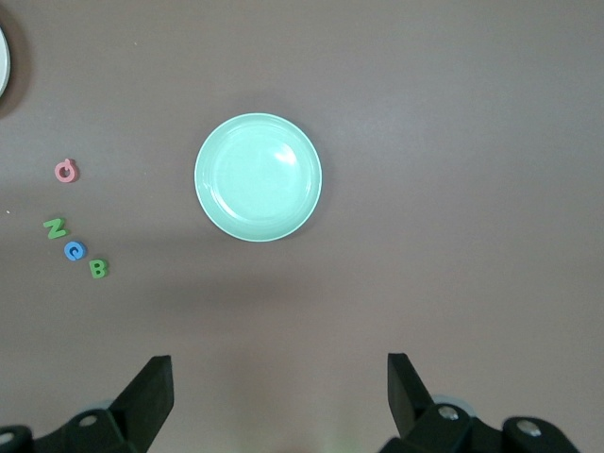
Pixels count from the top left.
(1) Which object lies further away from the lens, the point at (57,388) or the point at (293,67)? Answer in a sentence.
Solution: Measured from the camera, the farther of the point at (57,388) and the point at (293,67) is the point at (57,388).
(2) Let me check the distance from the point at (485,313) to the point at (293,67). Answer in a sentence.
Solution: As the crow flies, the point at (485,313) to the point at (293,67) is 514 millimetres.
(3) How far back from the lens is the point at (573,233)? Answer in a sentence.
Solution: Along the camera's viewing axis, the point at (573,233) is 591 millimetres out.
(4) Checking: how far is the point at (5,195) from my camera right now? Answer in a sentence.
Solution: Looking through the camera, the point at (5,195) is about 607 millimetres away.
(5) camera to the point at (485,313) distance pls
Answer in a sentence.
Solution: The point at (485,313) has a depth from the camera of 615 millimetres.
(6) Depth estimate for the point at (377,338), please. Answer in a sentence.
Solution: The point at (377,338) lies at roughly 626 millimetres from the camera.
